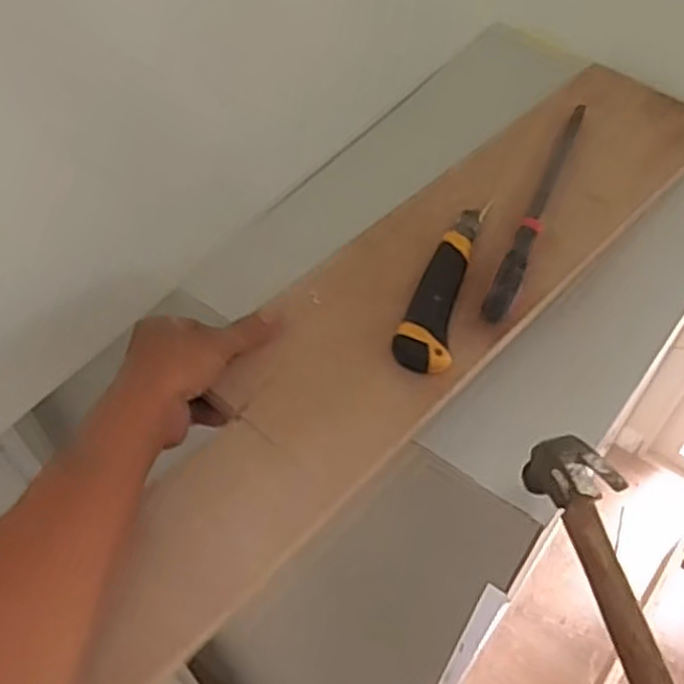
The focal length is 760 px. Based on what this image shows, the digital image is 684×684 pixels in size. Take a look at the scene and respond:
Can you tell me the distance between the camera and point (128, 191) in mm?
587

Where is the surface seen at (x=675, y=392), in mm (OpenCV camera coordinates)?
(1087, 165, 2478)

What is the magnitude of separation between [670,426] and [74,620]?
244.9 centimetres

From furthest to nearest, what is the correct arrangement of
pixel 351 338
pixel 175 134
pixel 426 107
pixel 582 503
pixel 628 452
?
pixel 628 452, pixel 426 107, pixel 175 134, pixel 351 338, pixel 582 503

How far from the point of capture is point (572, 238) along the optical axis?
63.6cm

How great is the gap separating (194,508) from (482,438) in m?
0.217

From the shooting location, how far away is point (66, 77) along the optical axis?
50.6 centimetres

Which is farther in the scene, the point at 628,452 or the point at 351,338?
the point at 628,452

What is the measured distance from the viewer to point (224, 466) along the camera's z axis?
487mm

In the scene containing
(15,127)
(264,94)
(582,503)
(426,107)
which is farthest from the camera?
(426,107)

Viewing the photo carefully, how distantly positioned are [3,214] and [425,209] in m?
0.320

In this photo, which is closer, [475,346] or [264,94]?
[475,346]

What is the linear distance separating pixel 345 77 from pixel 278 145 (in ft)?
0.326

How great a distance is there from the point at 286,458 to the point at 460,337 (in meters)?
0.159

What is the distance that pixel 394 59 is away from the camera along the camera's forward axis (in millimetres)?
760

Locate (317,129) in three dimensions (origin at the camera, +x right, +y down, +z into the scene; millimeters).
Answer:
(-23, -202, 729)

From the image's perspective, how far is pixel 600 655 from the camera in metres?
2.311

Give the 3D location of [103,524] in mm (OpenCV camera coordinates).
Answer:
(-127, 97, 409)

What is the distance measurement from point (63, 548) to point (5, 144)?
9.98 inches

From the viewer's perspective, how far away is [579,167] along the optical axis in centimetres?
67.8

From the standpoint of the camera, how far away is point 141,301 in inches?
24.79

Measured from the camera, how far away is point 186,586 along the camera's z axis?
433 millimetres

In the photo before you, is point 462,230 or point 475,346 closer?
point 475,346
